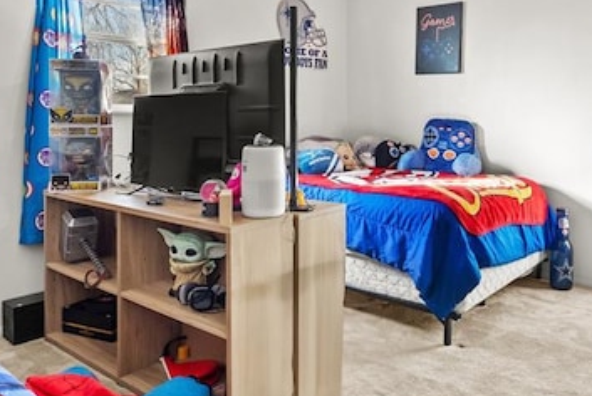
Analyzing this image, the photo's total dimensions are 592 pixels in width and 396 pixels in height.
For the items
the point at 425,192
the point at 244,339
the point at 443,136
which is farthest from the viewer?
the point at 443,136

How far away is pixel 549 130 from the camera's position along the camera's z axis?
3.64 m

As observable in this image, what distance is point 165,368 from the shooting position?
7.83 feet

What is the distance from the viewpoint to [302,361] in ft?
6.61

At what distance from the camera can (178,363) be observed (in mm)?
2350

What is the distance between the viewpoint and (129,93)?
3634 mm

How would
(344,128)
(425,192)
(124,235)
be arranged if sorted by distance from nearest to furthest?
(124,235) < (425,192) < (344,128)

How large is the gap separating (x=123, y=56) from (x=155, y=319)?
73.4 inches

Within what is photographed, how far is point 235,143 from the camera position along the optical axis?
7.27 ft

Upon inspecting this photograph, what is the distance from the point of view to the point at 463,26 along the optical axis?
404 centimetres

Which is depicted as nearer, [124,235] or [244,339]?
[244,339]

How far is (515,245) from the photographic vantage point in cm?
302

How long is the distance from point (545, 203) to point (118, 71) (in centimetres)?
303

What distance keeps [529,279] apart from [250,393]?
2598 millimetres

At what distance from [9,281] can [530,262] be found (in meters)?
3.11

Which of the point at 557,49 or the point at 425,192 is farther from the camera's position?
the point at 557,49

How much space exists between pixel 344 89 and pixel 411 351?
298cm

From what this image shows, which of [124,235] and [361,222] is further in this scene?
[361,222]

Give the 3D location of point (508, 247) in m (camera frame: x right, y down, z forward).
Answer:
(1.23, 0.29, 2.95)

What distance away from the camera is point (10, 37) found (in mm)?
3054

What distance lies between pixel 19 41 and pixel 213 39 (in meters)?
1.28

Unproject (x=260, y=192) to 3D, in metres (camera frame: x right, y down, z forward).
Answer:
(-0.11, -0.03, 1.89)

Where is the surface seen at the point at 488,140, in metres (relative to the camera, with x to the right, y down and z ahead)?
(1.54, -0.46, 4.01)
